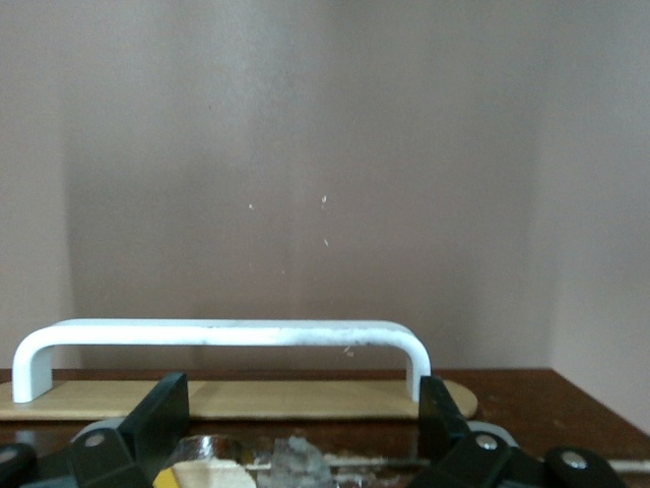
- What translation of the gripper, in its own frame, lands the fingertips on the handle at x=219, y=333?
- 3.9 cm left, 2.2 cm up, 1.6 cm forward
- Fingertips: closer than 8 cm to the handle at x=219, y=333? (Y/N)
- Y
